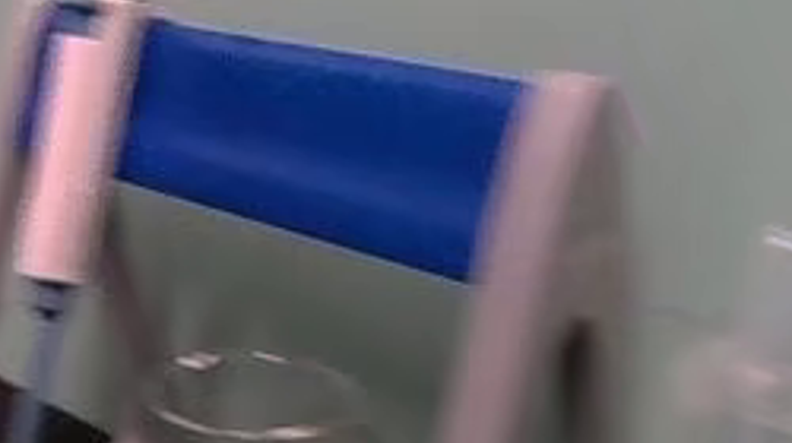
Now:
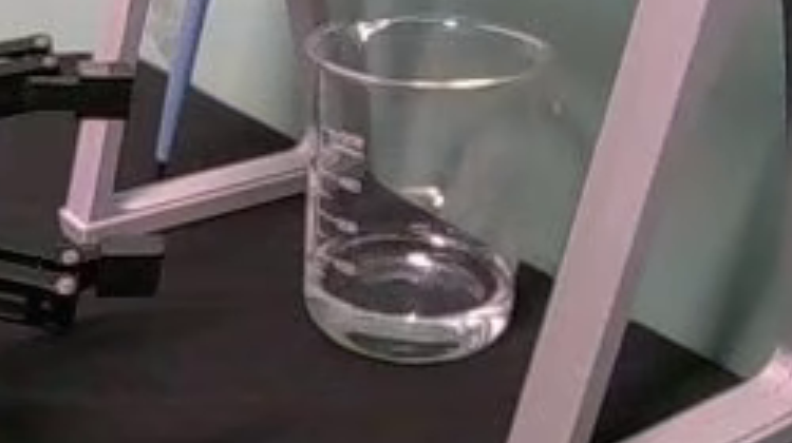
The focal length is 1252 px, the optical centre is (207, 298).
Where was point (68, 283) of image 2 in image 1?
out of view
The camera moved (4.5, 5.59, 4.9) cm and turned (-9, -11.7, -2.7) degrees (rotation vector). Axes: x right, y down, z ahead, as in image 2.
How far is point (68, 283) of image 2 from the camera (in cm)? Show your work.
In image 1: out of view, so can't triangulate
Estimated depth ≈ 33.5 cm
